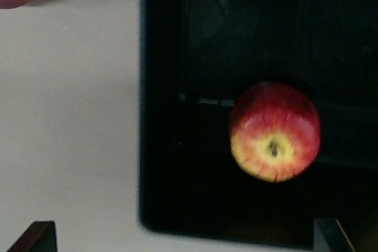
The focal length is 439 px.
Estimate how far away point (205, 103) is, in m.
0.378
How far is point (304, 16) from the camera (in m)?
0.340
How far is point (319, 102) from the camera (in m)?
0.368
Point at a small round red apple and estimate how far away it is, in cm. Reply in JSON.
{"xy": [276, 130], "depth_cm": 31.3}
